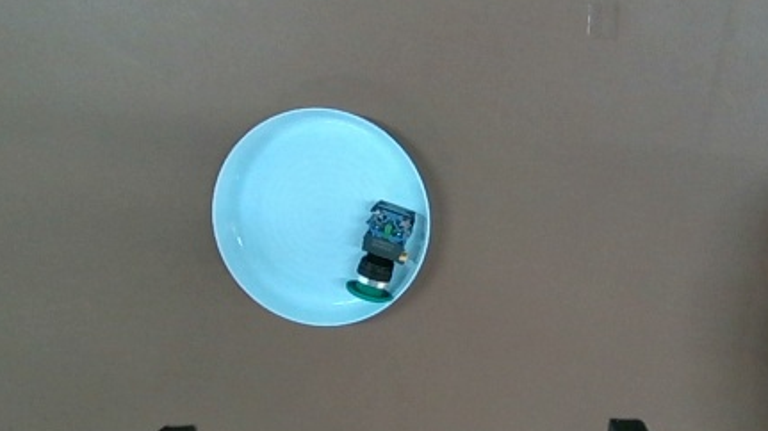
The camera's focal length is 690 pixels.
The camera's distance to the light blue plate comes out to 59 cm.
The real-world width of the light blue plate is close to 18 cm.
